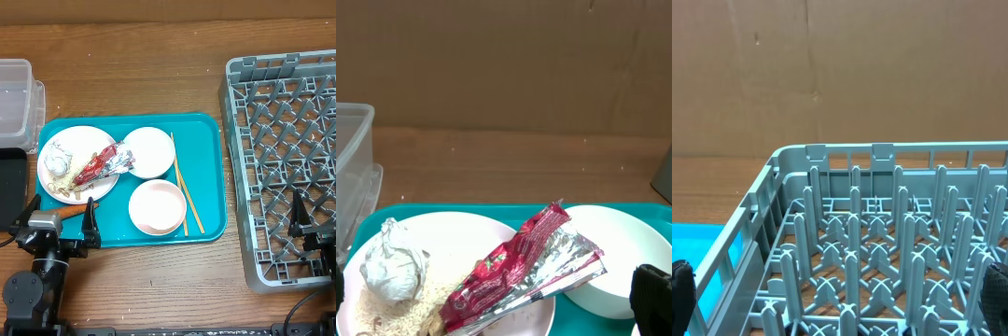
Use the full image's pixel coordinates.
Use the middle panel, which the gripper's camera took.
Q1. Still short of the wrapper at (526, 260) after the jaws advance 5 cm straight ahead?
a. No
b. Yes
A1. b.

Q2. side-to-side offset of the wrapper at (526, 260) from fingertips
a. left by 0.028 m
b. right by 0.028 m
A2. b.

